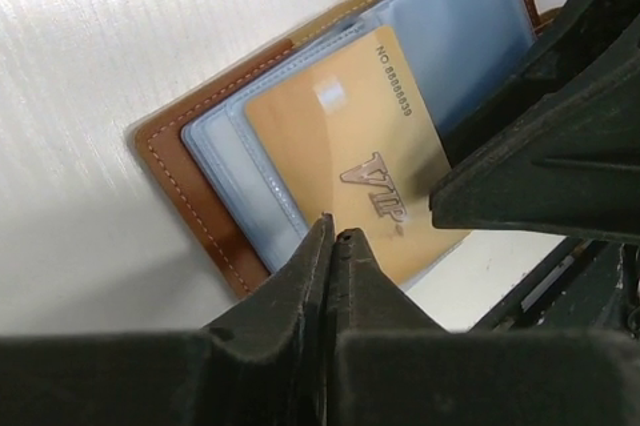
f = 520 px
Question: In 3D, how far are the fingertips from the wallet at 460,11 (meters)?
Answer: ~0.098 metres

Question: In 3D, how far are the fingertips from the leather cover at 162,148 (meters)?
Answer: ~0.056 metres

